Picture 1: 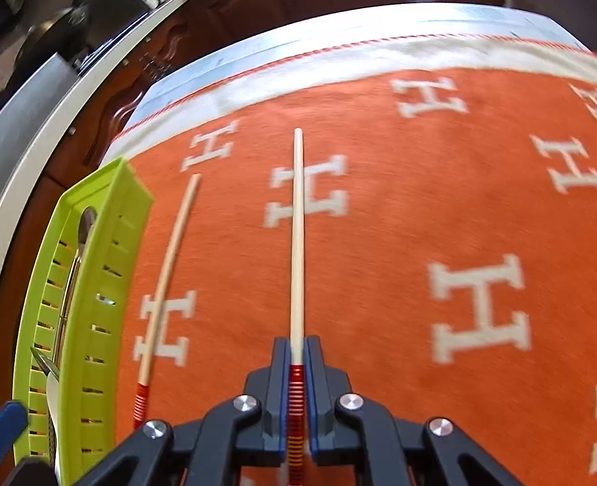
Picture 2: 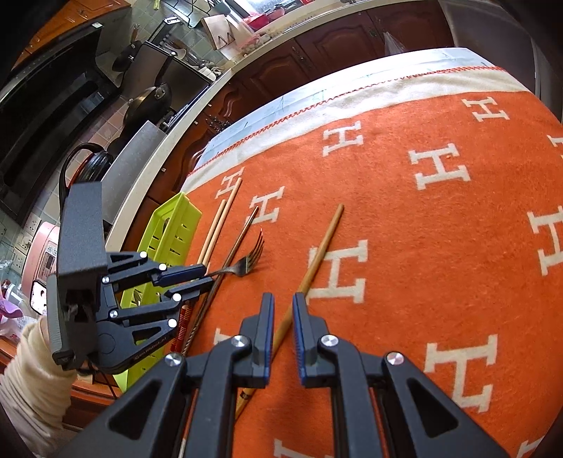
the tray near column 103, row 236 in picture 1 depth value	16.3 centimetres
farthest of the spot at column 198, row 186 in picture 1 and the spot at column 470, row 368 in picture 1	the spot at column 198, row 186 in picture 1
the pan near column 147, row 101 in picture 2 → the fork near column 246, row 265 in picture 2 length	84.9 centimetres
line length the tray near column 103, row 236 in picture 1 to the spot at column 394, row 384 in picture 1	19.0 centimetres
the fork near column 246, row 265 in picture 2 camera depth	19.6 centimetres
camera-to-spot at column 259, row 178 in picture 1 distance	18.5 centimetres
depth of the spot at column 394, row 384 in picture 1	10.6 centimetres
